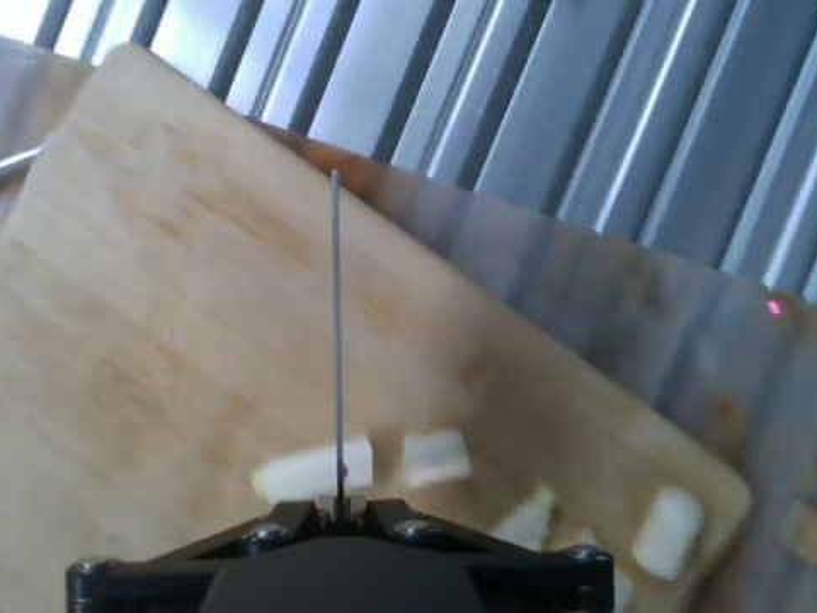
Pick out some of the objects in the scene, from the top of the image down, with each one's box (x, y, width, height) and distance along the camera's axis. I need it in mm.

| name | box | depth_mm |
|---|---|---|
| white vegetable piece | [403, 429, 68, 60] | 331 |
| white vegetable piece | [252, 436, 121, 68] | 327 |
| white vegetable piece | [492, 485, 63, 65] | 332 |
| white vegetable piece | [631, 487, 74, 94] | 319 |

